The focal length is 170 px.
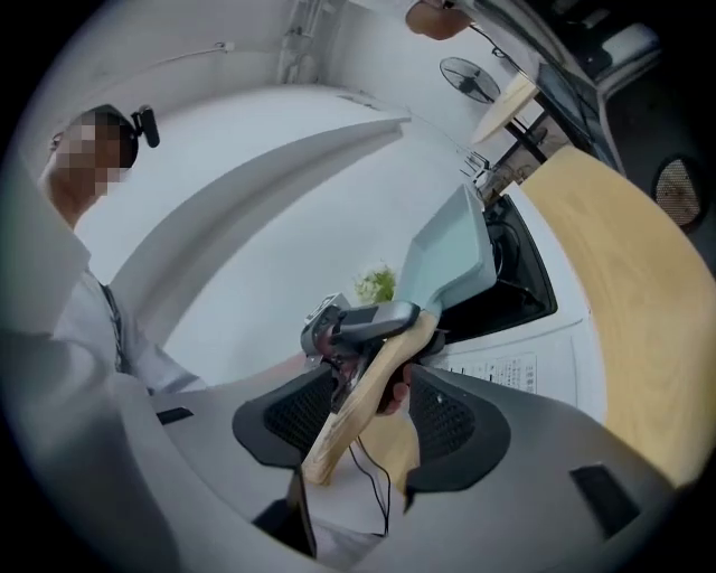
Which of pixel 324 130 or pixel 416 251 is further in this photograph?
pixel 324 130

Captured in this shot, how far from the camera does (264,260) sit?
0.486 meters

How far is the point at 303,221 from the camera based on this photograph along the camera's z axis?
595mm

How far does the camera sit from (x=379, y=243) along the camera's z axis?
67.2cm

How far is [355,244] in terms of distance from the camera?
0.628 m

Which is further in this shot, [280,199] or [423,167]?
[423,167]

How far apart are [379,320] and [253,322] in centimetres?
40.7

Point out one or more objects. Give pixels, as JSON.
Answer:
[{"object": "handle", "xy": [358, 403]}]

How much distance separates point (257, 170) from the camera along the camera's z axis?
1.625 feet

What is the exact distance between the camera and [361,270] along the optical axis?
0.592 metres

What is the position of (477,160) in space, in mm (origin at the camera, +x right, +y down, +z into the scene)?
(1235, -1360, 1388)

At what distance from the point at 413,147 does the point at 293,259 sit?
5.539 feet

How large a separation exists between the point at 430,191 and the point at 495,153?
1.823 metres

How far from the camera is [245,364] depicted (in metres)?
0.359

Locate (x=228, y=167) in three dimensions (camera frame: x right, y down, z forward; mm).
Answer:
(-434, -380, 392)

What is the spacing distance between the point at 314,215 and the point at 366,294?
37.9 centimetres

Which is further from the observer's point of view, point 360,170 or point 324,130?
point 360,170

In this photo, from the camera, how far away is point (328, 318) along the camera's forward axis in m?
0.213
